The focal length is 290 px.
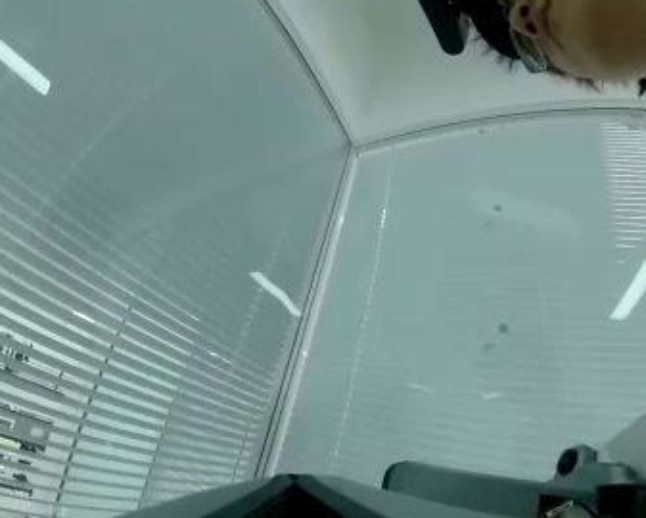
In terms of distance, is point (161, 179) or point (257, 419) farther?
point (257, 419)

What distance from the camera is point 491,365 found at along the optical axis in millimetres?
525

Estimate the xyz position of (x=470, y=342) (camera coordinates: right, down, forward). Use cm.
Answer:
(32.0, 16.5, 57.5)

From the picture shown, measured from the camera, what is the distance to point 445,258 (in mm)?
734

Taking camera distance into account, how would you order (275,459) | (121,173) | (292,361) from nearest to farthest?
(121,173) → (275,459) → (292,361)

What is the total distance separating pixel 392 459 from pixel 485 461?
0.612 feet

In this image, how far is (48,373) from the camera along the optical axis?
0.266 m

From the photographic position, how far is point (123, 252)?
40.1cm

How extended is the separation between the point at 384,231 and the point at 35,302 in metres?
0.844

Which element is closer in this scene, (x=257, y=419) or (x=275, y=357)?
(x=257, y=419)

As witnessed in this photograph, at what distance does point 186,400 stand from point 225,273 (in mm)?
269

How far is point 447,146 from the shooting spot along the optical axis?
3.276 ft

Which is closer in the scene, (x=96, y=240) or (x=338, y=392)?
(x=96, y=240)

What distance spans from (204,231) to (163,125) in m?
0.213

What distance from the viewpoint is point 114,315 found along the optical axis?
370 millimetres

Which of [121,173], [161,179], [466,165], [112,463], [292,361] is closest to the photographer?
[112,463]

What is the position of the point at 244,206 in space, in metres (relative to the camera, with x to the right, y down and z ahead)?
(-0.176, -0.125, 0.660)

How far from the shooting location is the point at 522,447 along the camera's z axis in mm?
403

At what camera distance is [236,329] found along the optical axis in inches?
23.40

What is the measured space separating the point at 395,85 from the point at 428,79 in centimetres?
15.9

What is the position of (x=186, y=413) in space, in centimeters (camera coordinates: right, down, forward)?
(-25.5, 28.0, 44.8)

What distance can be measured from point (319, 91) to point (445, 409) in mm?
1066

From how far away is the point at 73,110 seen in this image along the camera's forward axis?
344 millimetres
